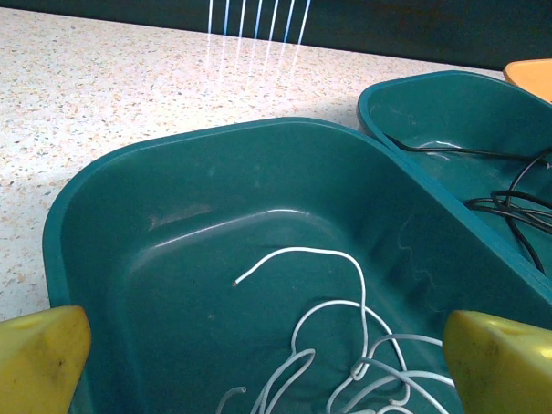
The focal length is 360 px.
Prompt: Should you shift left or right to be lined up with the teal tray at <153, 231>?
Response: left

Prompt: How far forward is the teal tray at <153, 231>, measured from the fingertips along where the gripper points? (in cm) A rough figure will do. Leave out the unit.
Response: 9

